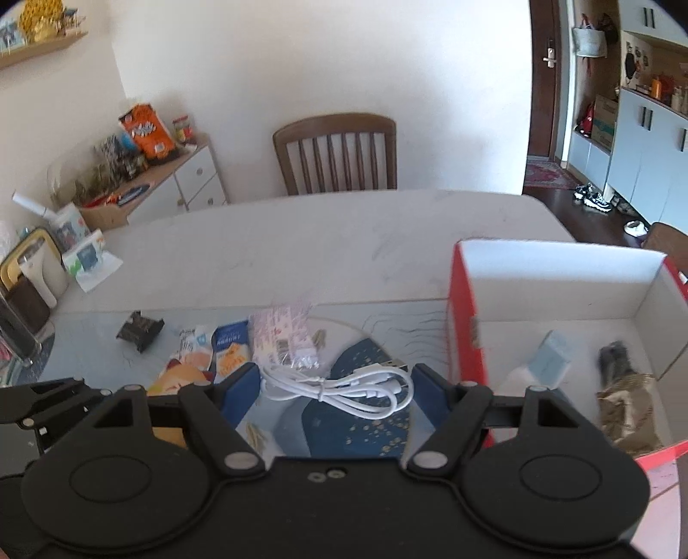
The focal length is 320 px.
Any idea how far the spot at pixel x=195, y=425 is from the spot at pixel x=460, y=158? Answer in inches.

51.1 inches.

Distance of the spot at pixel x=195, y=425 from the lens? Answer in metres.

0.067 metres.

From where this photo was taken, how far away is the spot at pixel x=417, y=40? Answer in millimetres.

818 millimetres.

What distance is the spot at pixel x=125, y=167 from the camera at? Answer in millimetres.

925 millimetres.

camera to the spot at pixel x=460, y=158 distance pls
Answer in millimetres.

1114 millimetres.

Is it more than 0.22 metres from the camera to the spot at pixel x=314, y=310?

Yes.

